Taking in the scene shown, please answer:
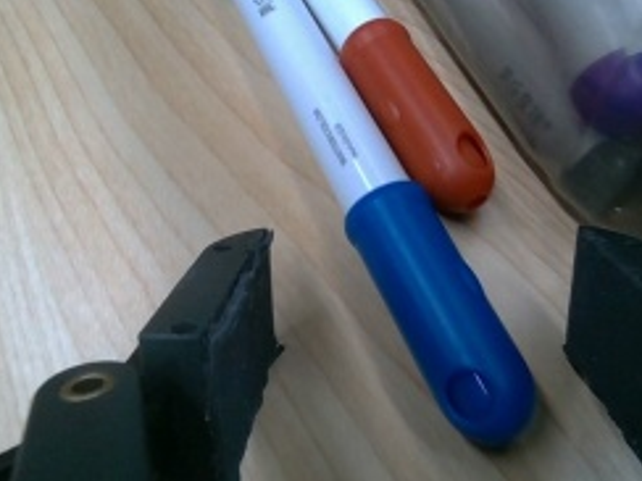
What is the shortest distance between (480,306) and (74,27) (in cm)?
12.6

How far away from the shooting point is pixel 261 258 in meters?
0.085

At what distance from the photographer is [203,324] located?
0.219ft

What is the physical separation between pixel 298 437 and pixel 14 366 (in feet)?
0.177

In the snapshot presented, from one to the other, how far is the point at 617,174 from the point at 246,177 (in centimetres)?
7.6

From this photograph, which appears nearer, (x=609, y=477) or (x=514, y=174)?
(x=609, y=477)

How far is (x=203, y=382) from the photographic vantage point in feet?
0.212

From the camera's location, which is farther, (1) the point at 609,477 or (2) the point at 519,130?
(2) the point at 519,130

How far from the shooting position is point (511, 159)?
0.411ft

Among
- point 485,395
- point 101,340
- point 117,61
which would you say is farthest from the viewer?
point 117,61

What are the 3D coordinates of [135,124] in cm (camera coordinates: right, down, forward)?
(-4.2, -2.7, 13.6)

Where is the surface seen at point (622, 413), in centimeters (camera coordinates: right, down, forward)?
(4.1, 2.4, 7.4)

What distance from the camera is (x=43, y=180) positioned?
130mm

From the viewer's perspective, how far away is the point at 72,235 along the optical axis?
0.123 m

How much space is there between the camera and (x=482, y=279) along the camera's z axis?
112mm

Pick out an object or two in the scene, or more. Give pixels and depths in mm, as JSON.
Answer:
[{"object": "blue-capped marker", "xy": [372, 161], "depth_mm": 109}]

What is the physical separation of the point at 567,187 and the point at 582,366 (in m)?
0.037

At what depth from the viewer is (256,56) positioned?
0.472 ft
